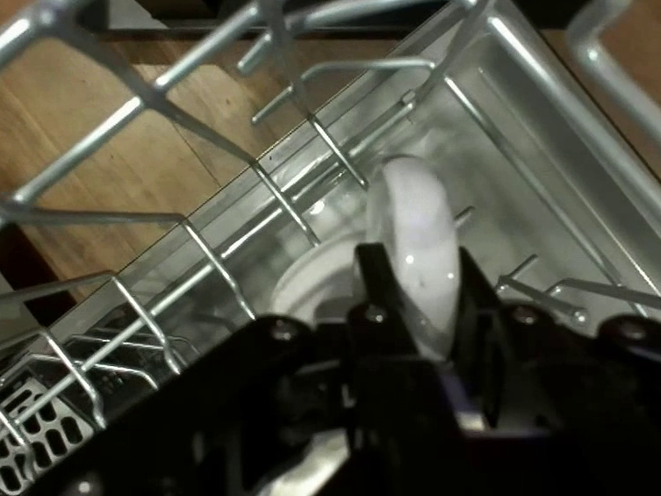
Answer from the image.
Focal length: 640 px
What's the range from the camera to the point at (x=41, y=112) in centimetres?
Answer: It's roughly 88.3 centimeters from the lens.
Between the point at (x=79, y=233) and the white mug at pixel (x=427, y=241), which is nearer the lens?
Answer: The white mug at pixel (x=427, y=241) is closer to the camera.
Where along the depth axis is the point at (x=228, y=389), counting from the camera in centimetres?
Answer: Depth: 10.5 centimeters.
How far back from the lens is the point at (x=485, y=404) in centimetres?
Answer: It's about 14.2 centimeters away.
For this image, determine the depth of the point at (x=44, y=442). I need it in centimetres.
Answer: That's 48.2 centimeters.
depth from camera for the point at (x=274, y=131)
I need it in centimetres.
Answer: About 88.5 centimeters from the camera.
